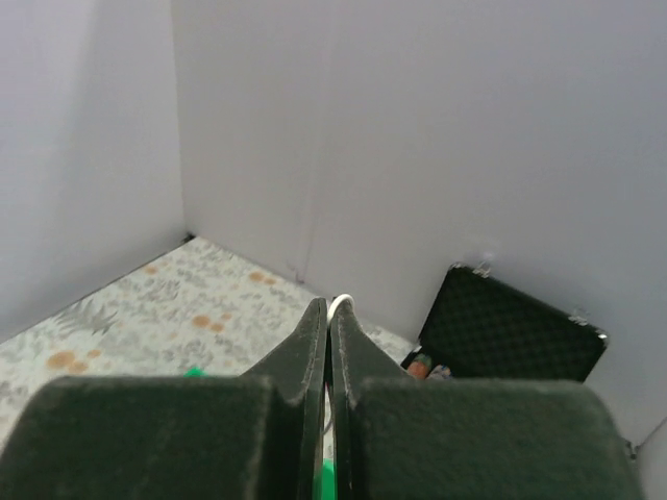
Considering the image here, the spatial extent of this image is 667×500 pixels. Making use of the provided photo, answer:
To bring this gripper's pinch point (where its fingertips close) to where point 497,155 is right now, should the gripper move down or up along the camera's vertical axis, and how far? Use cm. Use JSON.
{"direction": "up", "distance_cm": 19.3}

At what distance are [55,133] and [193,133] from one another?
1.036 feet

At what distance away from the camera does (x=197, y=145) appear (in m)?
1.02

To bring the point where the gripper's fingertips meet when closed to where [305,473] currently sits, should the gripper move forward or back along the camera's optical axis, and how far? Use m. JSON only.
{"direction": "back", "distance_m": 0.086}

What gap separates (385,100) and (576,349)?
1.873 feet

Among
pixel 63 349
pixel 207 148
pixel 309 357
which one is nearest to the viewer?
pixel 309 357

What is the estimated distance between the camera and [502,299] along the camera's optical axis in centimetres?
77.7

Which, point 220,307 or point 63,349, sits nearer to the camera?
point 63,349

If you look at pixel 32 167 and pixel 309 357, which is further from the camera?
pixel 32 167

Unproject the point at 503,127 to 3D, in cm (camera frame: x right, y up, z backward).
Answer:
(28.9, 21.6, -69.2)

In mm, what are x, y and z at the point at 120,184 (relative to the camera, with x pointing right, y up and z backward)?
(-489, 160, -931)

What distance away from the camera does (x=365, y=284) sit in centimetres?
96.7

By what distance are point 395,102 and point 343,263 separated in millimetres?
381

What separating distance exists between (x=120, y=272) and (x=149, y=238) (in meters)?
0.11

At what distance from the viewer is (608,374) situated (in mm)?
782

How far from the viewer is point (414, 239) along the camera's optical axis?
2.817 ft

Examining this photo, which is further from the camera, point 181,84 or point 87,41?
point 181,84

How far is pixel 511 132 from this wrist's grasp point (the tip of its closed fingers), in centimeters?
65.9

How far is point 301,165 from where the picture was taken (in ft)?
2.98

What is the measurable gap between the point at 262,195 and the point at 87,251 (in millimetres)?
417

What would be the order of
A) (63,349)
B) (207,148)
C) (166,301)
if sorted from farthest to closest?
1. (207,148)
2. (166,301)
3. (63,349)

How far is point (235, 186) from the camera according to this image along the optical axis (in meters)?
1.03

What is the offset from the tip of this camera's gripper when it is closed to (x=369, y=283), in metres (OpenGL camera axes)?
(0.084, -0.049, -0.810)

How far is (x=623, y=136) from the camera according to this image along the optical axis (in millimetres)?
622

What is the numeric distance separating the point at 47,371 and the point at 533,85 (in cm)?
97.2

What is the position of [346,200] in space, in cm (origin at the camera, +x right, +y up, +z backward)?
(2.8, 11.8, -89.5)

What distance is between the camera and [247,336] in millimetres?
882
